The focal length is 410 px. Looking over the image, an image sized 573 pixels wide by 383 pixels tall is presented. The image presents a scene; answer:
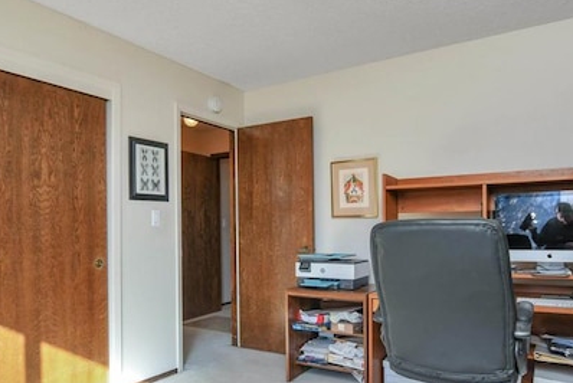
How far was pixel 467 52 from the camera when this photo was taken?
3047mm

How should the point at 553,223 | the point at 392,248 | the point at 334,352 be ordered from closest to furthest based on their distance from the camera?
the point at 392,248 < the point at 553,223 < the point at 334,352

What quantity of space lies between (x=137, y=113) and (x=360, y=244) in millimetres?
1986

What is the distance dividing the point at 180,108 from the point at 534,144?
2539 millimetres

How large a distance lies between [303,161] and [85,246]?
1.83 m

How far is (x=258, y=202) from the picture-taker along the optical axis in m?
3.75

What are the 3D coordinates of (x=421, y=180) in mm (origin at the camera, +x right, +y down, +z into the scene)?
(914, -65, 2878)

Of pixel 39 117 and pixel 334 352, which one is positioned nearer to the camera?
pixel 39 117

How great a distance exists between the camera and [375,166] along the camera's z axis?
3.35 m

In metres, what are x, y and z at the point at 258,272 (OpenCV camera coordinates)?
(-0.26, 0.75, 3.70)

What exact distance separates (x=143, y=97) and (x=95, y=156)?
59 centimetres

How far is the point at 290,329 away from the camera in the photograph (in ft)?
9.62

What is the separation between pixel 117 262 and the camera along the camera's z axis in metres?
2.71

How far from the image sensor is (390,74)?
333 cm

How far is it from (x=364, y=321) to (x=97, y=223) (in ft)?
6.03

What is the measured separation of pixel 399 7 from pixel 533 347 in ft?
6.88

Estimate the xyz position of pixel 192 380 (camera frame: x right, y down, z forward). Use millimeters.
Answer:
(-694, 1390, 2915)

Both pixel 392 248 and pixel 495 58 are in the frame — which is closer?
pixel 392 248

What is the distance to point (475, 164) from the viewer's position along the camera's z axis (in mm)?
2968

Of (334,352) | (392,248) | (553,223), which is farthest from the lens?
(334,352)

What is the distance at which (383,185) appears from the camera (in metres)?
2.83

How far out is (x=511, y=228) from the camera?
248cm

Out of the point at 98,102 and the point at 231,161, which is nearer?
the point at 98,102
